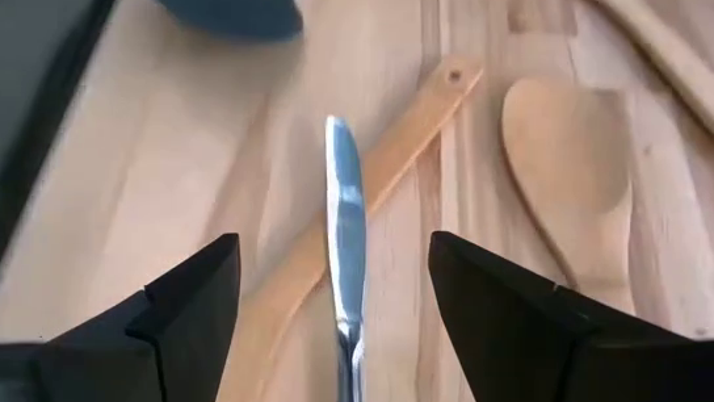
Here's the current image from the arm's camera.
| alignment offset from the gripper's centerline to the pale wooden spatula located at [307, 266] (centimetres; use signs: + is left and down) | (0.8, 6.0) |
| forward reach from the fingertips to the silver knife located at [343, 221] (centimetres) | 9.4 |
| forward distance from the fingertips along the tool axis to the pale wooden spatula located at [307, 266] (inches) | 3.4 |
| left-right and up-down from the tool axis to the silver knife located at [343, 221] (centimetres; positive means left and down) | (-1.0, 4.0) |
